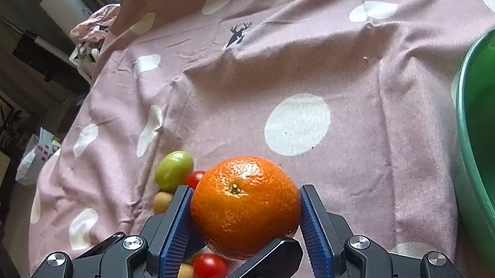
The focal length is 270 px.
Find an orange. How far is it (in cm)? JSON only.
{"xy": [245, 202], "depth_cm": 9.7}
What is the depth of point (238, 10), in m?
0.440
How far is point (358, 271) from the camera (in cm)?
6.9
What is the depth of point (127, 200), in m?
0.261
